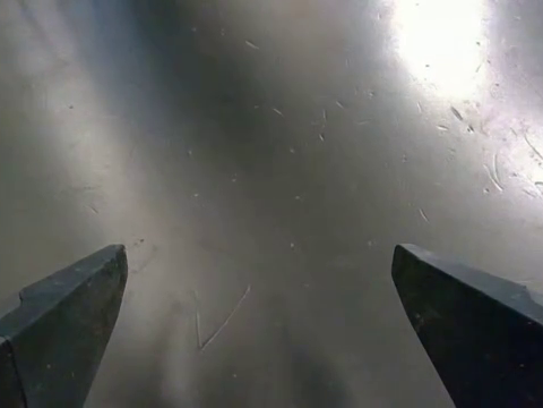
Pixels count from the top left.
Input: How far is the point at [395, 170] from where the picture was taken? In inches, please.
Output: 9.1 inches
Input: Find the distance between the point at [328, 214] and the camera. In inches, please.
Output: 8.3 inches
Input: What is the direct line distance between the point at [402, 231] and the point at [226, 257]? In inches, please.
Output: 3.9 inches
